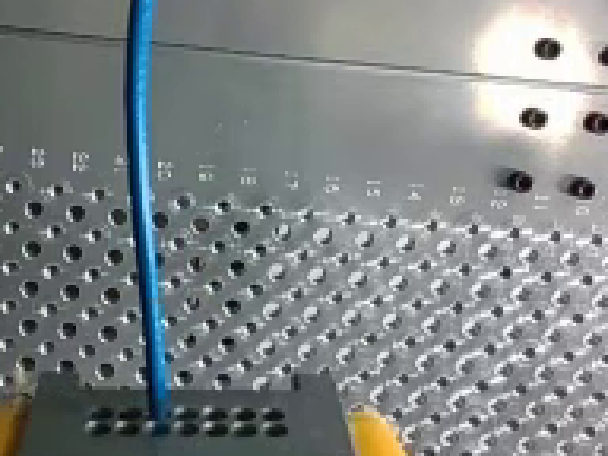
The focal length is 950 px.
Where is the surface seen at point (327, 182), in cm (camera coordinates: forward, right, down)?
(45.9, 1.1, -2.2)

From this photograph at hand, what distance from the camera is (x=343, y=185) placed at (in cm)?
46.1

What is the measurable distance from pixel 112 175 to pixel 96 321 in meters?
0.073

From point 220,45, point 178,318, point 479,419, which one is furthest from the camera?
point 479,419

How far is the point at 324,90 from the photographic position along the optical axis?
1.471 ft

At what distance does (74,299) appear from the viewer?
1.496 ft

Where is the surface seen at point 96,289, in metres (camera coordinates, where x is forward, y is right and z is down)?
(0.456, -0.101, 0.030)

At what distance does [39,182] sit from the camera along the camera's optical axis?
0.440m

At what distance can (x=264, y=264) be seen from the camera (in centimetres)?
46.5

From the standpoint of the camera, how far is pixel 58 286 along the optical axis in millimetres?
453

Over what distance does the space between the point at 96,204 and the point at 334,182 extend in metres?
0.113

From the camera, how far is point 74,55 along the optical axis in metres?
0.429

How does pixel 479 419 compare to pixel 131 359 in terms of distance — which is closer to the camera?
pixel 131 359

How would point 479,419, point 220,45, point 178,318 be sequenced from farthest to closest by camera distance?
1. point 479,419
2. point 178,318
3. point 220,45

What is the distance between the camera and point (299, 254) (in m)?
0.468

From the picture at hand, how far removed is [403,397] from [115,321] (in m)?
0.152

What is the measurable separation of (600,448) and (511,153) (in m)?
0.166

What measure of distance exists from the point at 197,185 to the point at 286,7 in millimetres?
89

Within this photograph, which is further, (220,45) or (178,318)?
(178,318)

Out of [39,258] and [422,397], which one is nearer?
[39,258]

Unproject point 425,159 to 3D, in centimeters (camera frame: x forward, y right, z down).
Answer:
(46.3, 5.6, -3.1)

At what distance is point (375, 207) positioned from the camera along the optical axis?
465 mm

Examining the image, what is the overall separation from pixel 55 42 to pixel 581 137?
0.247 m
